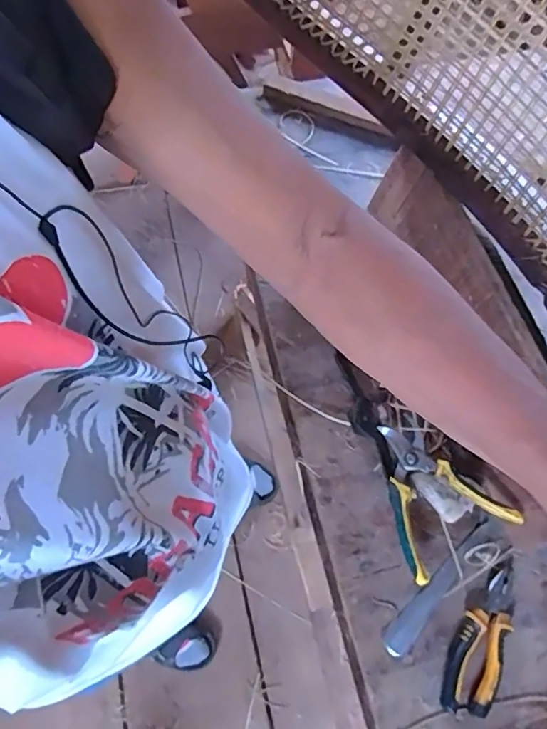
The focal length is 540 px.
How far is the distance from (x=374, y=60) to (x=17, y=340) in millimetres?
599

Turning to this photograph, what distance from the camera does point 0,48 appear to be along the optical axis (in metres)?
0.188

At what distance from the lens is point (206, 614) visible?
1215 mm

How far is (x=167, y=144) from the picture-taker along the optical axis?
0.862ft

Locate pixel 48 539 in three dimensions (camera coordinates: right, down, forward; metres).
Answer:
(-0.106, 0.083, 0.254)

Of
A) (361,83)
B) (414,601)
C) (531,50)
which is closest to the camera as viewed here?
(531,50)

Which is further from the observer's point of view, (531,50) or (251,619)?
(251,619)

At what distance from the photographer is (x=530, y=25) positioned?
51.9cm

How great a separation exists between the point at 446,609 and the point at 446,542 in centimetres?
7.6

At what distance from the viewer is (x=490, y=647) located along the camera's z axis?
586 mm

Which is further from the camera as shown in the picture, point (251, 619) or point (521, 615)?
point (251, 619)

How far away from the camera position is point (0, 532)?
227 mm

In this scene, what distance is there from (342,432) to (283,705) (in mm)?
810

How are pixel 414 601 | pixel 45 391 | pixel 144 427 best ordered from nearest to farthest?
pixel 45 391 < pixel 144 427 < pixel 414 601

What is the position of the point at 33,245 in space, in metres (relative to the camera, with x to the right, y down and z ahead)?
(-0.101, -0.050, 0.226)

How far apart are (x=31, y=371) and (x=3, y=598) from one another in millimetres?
128

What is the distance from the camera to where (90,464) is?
0.990 ft

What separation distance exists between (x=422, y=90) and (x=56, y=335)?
56.8 cm

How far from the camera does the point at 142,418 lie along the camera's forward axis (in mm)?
349

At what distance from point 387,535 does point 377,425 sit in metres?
0.132

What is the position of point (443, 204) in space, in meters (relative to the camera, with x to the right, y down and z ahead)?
(0.216, -0.204, 0.685)

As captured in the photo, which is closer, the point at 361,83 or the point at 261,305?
the point at 361,83

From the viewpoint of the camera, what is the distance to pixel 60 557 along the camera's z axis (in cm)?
27.0
